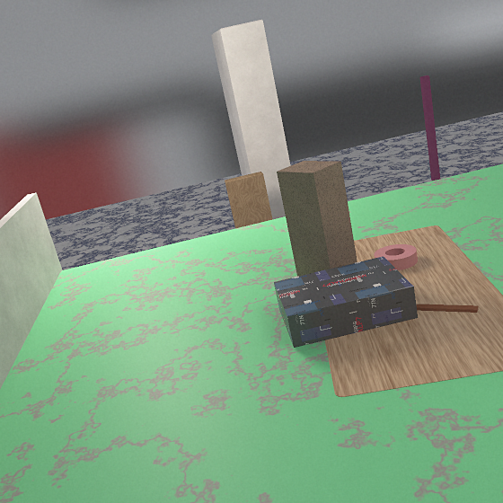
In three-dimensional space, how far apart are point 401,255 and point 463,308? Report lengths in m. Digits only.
0.191
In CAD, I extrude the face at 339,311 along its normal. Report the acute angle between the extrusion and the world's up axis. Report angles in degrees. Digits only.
90
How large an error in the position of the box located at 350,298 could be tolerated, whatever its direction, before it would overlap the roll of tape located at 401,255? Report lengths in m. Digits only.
0.052
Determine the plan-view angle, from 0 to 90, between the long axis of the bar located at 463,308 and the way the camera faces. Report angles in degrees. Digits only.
57
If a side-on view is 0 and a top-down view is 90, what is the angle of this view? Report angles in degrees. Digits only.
19
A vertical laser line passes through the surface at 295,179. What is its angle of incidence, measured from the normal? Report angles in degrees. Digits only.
90
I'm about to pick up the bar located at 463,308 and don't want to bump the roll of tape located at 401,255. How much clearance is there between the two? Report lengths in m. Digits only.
0.136
